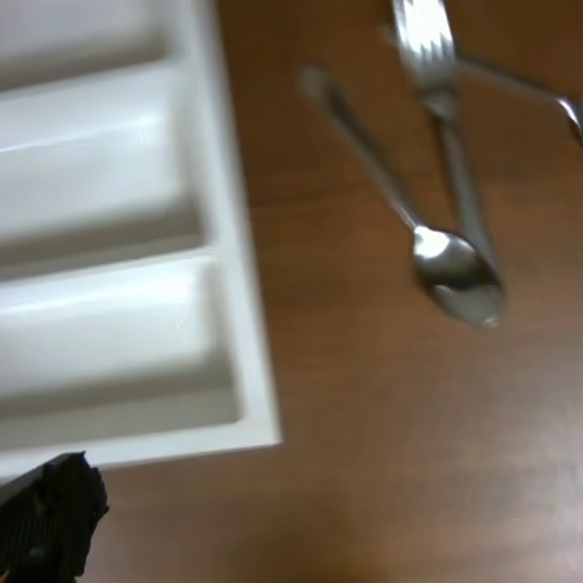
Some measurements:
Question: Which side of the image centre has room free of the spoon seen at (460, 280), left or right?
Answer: left

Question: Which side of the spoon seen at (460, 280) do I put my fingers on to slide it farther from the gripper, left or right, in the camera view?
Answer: left

